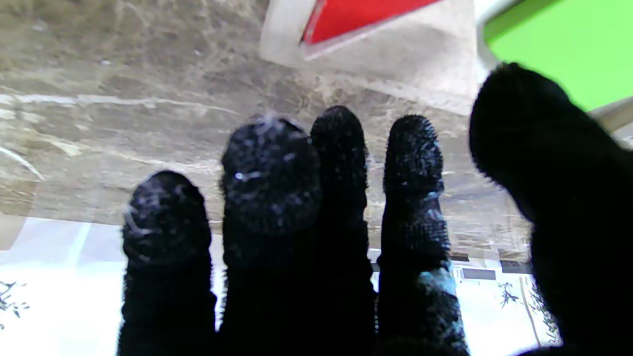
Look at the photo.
estimated depth of the point at 174,15 (centimeters): 11.1
the point at 359,17 z distance from camera (centimeters): 9.6
the point at 491,196 depth (centimeters): 23.3
nearer of the point at 48,301 and the point at 407,159: point at 407,159
viewer distance to the point at 12,300 (centimeters): 27.2
the point at 83,99 distance from viewpoint (centimeters): 15.0
